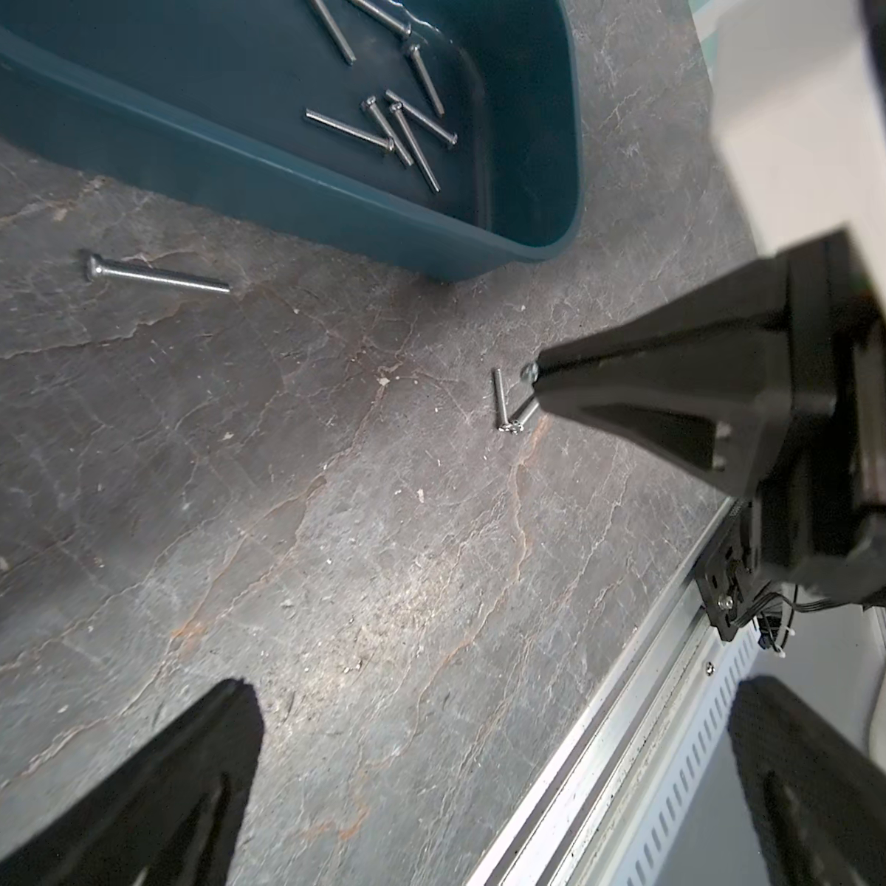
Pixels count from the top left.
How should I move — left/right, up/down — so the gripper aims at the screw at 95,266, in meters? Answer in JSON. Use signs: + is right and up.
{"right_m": -0.128, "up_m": 0.060}

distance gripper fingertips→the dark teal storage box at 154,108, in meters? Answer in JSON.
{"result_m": 0.155}

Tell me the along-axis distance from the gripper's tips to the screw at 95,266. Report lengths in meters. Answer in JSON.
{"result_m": 0.104}

